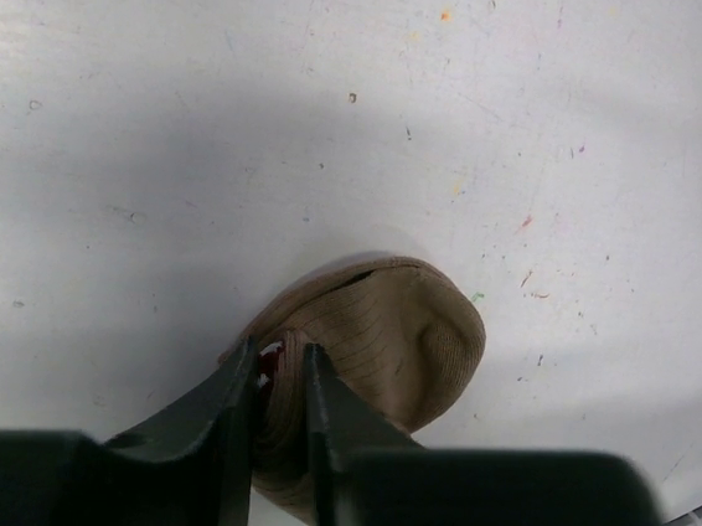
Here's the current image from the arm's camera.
Determine whether the tan-brown ribbed fabric sock at column 399, row 334 is within 0.03 m of the end-effector fingertips. (Y/N)
Answer: N.
